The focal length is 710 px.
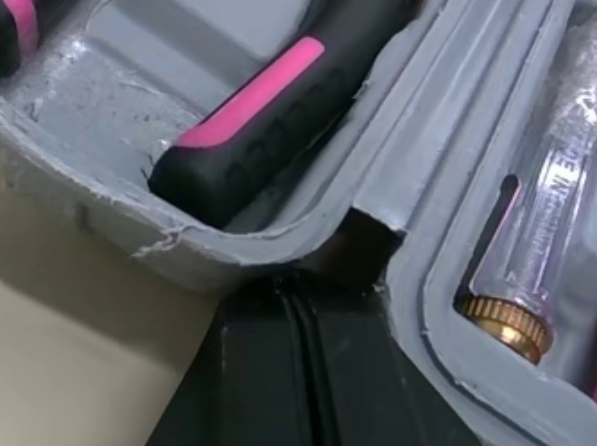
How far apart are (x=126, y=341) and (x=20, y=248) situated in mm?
19

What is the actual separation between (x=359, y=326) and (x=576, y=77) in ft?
0.225

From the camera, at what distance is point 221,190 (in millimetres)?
85

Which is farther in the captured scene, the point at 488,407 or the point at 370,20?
the point at 370,20

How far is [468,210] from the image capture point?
0.093 meters

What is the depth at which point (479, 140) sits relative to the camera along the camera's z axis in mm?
98

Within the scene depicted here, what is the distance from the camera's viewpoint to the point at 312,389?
0.220ft

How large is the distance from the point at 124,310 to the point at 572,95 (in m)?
0.077

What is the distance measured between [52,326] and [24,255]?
0.011 m

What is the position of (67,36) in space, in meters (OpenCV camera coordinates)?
(-0.034, -0.027, 0.099)

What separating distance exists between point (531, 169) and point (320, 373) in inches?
2.12

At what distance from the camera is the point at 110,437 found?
88mm

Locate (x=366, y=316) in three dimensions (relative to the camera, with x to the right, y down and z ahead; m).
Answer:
(0.007, 0.010, 0.076)

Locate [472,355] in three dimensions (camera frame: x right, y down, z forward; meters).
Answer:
(0.019, 0.015, 0.083)

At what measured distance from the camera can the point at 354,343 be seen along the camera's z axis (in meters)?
0.071

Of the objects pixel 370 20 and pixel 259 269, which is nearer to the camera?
pixel 259 269

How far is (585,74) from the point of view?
4.70 inches

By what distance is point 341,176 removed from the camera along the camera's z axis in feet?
0.282

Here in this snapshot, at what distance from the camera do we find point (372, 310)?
0.077 metres
